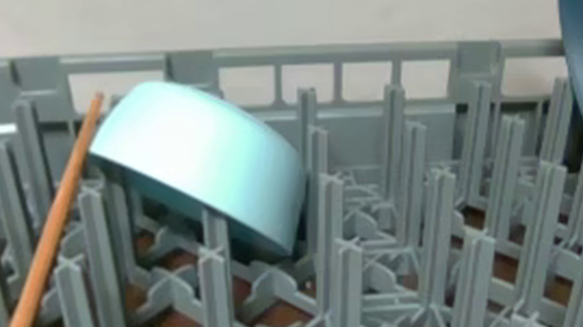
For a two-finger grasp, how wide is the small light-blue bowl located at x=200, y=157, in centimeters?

I'd put it at 5.7 cm.

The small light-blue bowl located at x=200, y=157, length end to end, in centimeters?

I'd put the small light-blue bowl located at x=200, y=157 at 9.9 cm.

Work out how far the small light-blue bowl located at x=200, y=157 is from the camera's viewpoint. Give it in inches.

That's 12.1 in.

